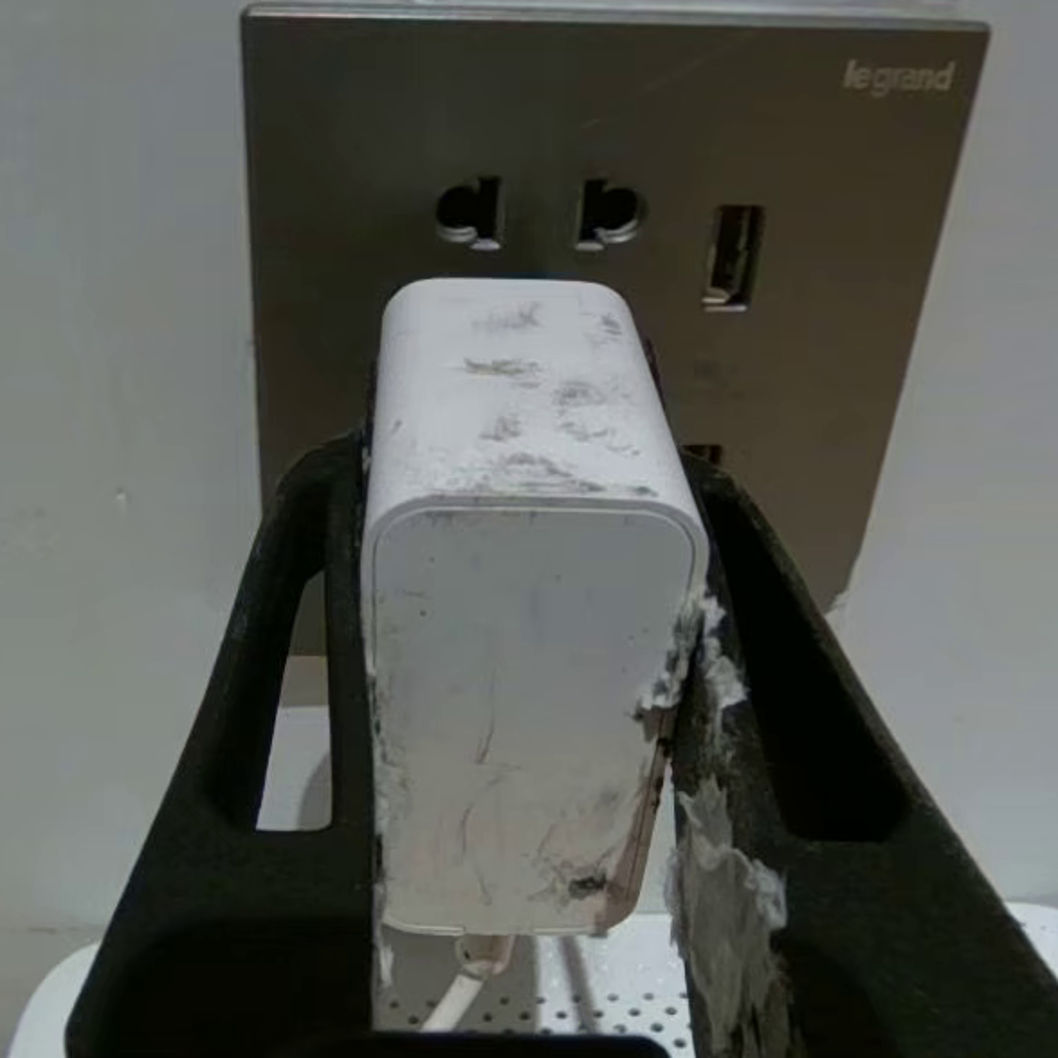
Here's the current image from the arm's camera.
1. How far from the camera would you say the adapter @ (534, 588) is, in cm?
8.6 centimeters
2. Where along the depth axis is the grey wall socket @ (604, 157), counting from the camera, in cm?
12.9 centimeters
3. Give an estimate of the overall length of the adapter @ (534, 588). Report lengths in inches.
2.4 inches
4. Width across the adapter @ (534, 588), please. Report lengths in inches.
1.0 inches
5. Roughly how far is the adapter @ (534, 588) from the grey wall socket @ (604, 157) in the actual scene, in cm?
6.4 centimeters
